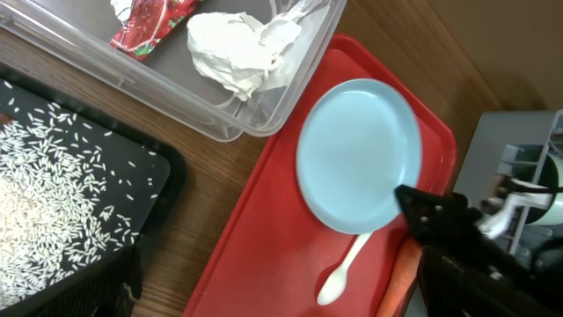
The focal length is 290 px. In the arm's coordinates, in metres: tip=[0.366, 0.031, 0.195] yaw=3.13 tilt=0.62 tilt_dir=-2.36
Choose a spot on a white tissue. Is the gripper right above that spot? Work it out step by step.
White tissue: at (237, 47)
Going straight down, the gripper lands at: (187, 187)
Error right in the image ~ 0.035 m
Error up in the image ~ 0.124 m
Image right, in the arm's axes = (cos(yaw), sin(yaw)) = (cos(3.13), sin(3.13)) = (-1.000, 0.012)
Image up, in the arm's axes = (-sin(yaw), cos(yaw)) = (-0.012, -1.000)
Move = error right * image right + error up * image up = 0.035 * (-1.000, 0.012) + 0.124 * (-0.012, -1.000) = (-0.036, -0.124) m
Goal = tip + move = (0.366, 0.031) + (-0.036, -0.124) = (0.330, -0.093) m
Length of the move = sqrt((-0.036)**2 + (-0.124)**2) = 0.129 m
Lined up (within 0.02 m)? 0.129 >= 0.02, so no
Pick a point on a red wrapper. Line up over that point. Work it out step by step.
Red wrapper: at (157, 14)
Going straight down, the gripper lands at: (187, 187)
Error right in the image ~ -0.028 m
Error up in the image ~ 0.153 m
Image right, in the arm's axes = (cos(yaw), sin(yaw)) = (cos(3.13), sin(3.13)) = (-1.000, 0.012)
Image up, in the arm's axes = (-sin(yaw), cos(yaw)) = (-0.012, -1.000)
Move = error right * image right + error up * image up = -0.028 * (-1.000, 0.012) + 0.153 * (-0.012, -1.000) = (0.026, -0.153) m
Goal = tip + move = (0.366, 0.031) + (0.026, -0.153) = (0.392, -0.122) m
Length of the move = sqrt(0.026**2 + (-0.153)**2) = 0.155 m
Lined up before moving (within 0.02 m)? 0.155 >= 0.02, so no
